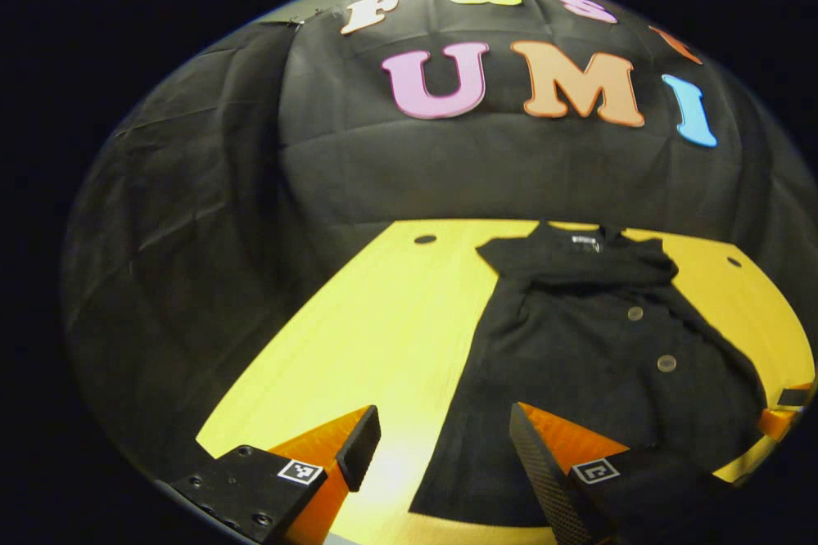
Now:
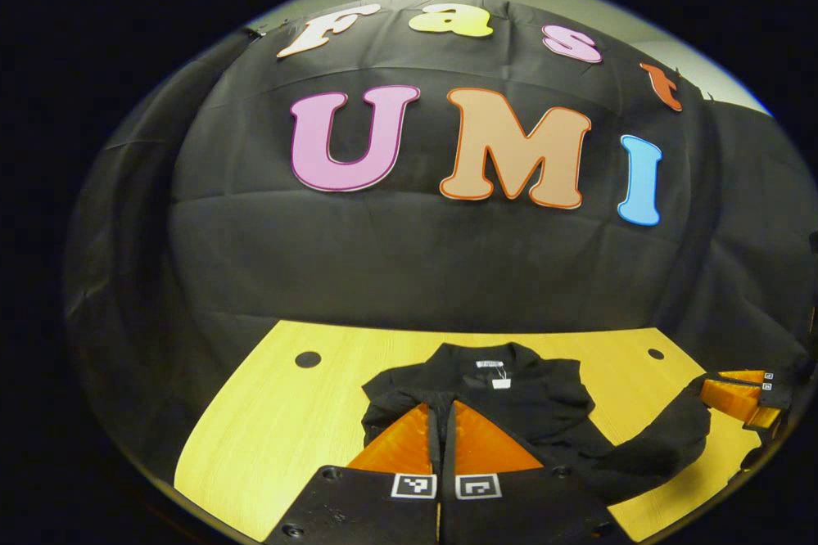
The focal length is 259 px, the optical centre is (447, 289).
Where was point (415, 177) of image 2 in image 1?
[503, 103]
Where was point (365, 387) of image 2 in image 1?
[478, 249]
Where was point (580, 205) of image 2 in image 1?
[644, 124]
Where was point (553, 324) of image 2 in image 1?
[639, 223]
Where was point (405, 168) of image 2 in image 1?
[493, 97]
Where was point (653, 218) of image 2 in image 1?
[711, 141]
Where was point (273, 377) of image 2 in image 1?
[396, 251]
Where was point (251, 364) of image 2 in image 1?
[375, 246]
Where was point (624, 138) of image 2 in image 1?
[664, 77]
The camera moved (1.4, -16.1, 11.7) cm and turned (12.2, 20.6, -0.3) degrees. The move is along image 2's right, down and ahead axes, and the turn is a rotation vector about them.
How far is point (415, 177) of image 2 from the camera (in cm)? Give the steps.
Match in image 1: (503, 103)
Lens distortion: too large to triangulate
Depth by eye ≈ 51.0 cm
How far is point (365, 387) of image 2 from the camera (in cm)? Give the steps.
Match in image 1: (478, 249)
Lens distortion: too large to triangulate
Depth by eye ≈ 37.3 cm
